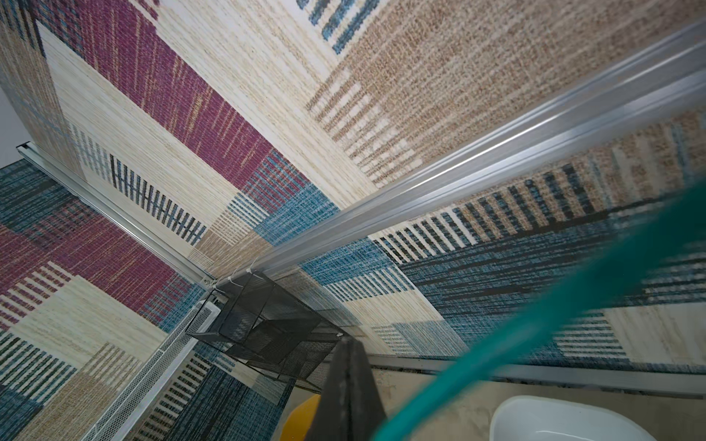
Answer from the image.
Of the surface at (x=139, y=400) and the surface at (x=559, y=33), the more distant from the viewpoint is the surface at (x=139, y=400).
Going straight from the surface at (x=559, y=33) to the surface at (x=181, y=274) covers 36.8 in.
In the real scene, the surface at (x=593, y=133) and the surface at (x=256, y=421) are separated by 39.4 in, point to point.
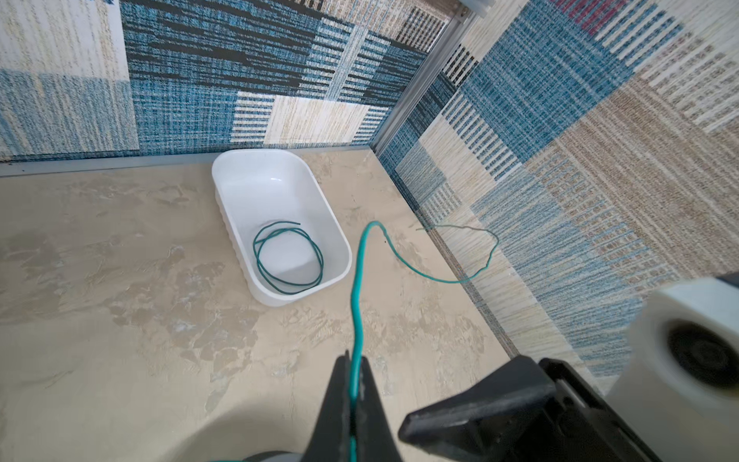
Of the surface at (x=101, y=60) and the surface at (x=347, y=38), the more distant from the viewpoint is the surface at (x=347, y=38).
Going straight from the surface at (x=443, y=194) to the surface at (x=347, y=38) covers 15.9 in.
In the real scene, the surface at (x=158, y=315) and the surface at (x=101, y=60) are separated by 11.7 in, point to point.
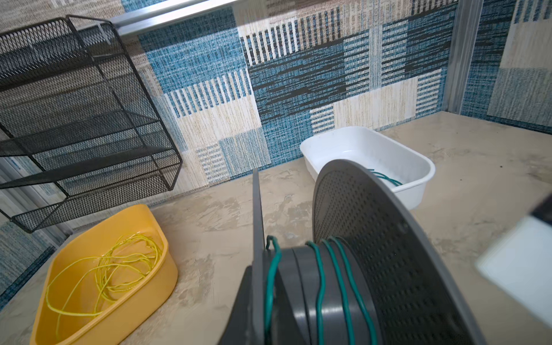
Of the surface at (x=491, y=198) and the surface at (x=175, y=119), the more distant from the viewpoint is the surface at (x=175, y=119).
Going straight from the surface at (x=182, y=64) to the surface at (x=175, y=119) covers 5.0 in.
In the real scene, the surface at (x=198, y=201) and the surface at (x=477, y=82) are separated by 31.6 in, point to point.
